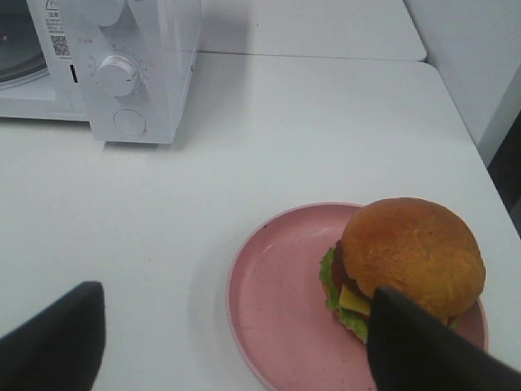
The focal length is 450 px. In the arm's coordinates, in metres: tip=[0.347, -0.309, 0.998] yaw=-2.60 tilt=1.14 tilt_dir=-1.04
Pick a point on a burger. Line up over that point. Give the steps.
Burger: pixel (408, 256)
Going straight down, the gripper lands: below the image
Error right in the image ≈ 0.122 m
Error up in the image ≈ 0.126 m
Image right, in the arm's axes = (cos(yaw), sin(yaw)) = (cos(-2.60), sin(-2.60)) = (-0.857, -0.516)
Image up, in the arm's axes = (-sin(yaw), cos(yaw)) = (0.516, -0.857)
Move = error right × image right + error up × image up = 0.122 × (-0.857, -0.516) + 0.126 × (0.516, -0.857) = (-0.040, -0.171) m
Goal = tip + move = (0.347, -0.309) + (-0.040, -0.171) = (0.307, -0.480) m
Distance to move = √((-0.040)² + (-0.171)²) = 0.176 m
Lined up to begin with (within 0.02 m)? 0.176 ≥ 0.02, so no
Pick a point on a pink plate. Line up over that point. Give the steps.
Pink plate: pixel (278, 306)
Going straight down, the gripper lands: below the image
Error right in the image ≈ 0.043 m
Error up in the image ≈ 0.139 m
Image right, in the arm's axes = (cos(yaw), sin(yaw)) = (cos(-2.60), sin(-2.60)) = (-0.857, -0.516)
Image up, in the arm's axes = (-sin(yaw), cos(yaw)) = (0.516, -0.857)
Move = error right × image right + error up × image up = 0.043 × (-0.857, -0.516) + 0.139 × (0.516, -0.857) = (0.035, -0.141) m
Goal = tip + move = (0.347, -0.309) + (0.035, -0.141) = (0.382, -0.450) m
Distance to move = √(0.035² + (-0.141)²) = 0.145 m
Lined up to begin with (within 0.02 m)? 0.145 ≥ 0.02, so no
